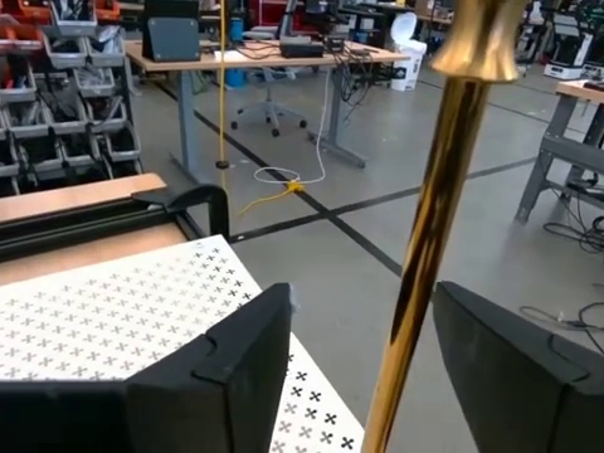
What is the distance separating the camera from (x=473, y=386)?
0.270 feet

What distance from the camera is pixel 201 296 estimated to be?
299mm

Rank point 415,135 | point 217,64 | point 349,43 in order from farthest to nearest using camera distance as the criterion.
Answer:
point 415,135 > point 349,43 > point 217,64

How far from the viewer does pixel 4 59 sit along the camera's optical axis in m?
1.782

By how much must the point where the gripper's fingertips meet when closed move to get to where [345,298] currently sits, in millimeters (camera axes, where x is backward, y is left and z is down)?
(-1656, -175, 296)

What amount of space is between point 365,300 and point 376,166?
4.897ft

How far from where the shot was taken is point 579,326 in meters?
1.669

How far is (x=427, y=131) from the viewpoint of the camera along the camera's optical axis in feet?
12.489

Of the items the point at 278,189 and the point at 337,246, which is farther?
the point at 278,189

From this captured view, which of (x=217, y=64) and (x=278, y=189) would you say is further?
(x=278, y=189)

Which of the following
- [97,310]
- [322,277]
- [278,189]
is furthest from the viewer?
[278,189]

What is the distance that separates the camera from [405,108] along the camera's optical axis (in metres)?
4.381

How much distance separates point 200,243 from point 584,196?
2569 millimetres

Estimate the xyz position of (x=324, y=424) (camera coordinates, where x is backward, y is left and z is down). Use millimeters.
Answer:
(-217, -12, 107)

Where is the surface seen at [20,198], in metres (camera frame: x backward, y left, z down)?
(-0.656, 0.440, -0.044)

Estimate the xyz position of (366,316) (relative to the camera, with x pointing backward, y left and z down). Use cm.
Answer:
(-167.7, -27.1, 37.5)

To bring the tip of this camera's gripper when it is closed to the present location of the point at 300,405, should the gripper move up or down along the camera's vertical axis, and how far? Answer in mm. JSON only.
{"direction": "down", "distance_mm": 81}

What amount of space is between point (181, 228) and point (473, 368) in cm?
56.2

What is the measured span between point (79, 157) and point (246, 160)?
117.4cm

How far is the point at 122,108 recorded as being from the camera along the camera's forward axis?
6.776 feet

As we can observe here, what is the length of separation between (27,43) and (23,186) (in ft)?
2.097

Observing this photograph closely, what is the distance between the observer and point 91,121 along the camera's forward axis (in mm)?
1992

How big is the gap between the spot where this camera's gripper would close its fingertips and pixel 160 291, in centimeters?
22.8

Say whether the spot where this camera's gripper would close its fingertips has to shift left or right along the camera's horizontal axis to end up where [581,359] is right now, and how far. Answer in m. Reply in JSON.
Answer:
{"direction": "right", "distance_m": 0.028}

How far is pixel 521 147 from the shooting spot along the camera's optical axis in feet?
11.796

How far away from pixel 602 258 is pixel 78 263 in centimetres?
251.8

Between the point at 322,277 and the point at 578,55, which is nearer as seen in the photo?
the point at 322,277
